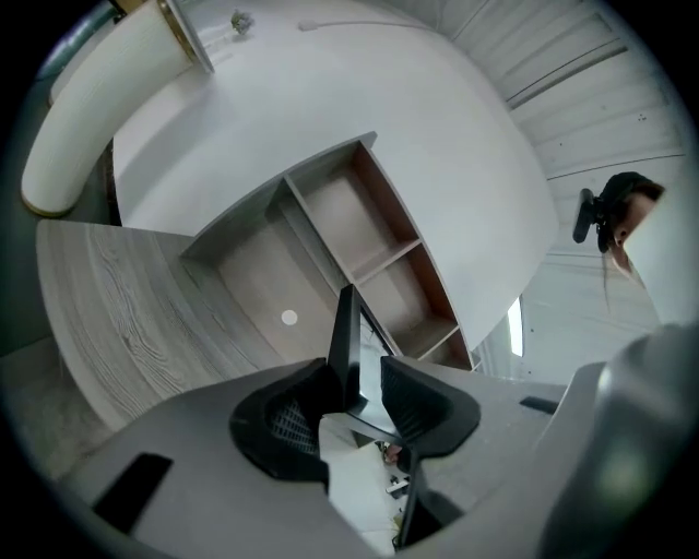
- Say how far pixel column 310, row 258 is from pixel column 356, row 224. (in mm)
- 172 millimeters
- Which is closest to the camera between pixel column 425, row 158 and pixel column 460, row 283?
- Pixel column 425, row 158
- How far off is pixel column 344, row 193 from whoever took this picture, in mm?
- 465 millimeters
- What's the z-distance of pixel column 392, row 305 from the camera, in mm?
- 544 millimeters
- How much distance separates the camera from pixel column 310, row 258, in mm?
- 476 millimeters
